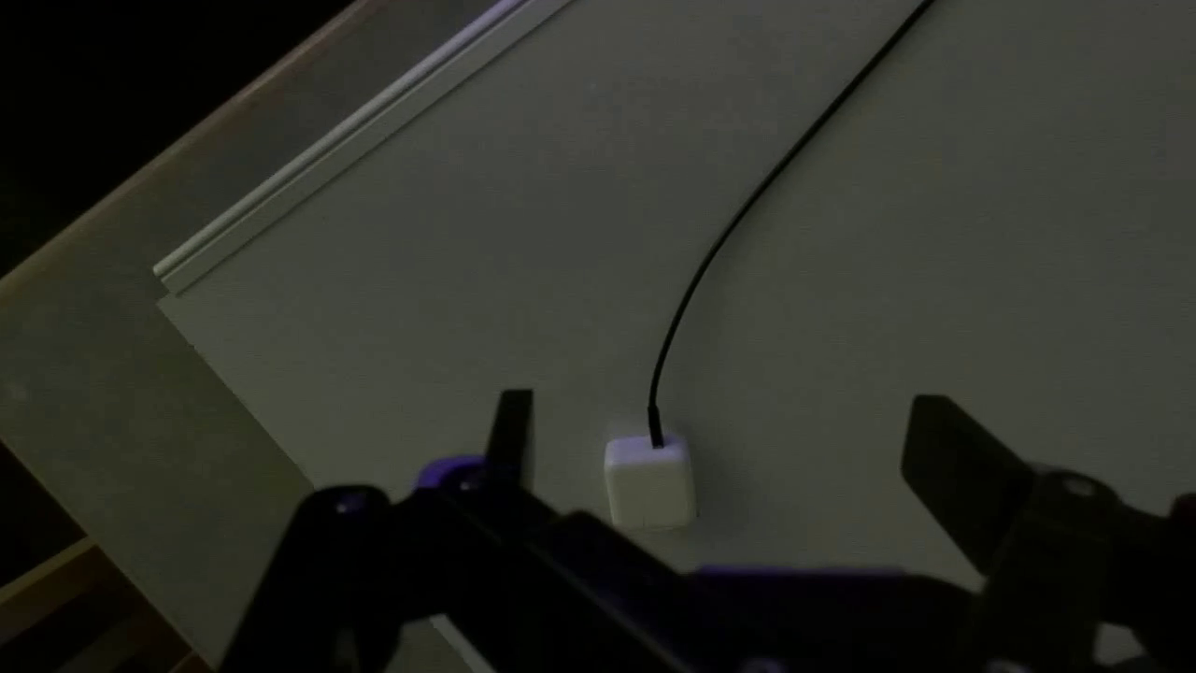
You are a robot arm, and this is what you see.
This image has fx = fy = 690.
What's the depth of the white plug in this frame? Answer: 35.4 cm
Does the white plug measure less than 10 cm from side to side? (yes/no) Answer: yes
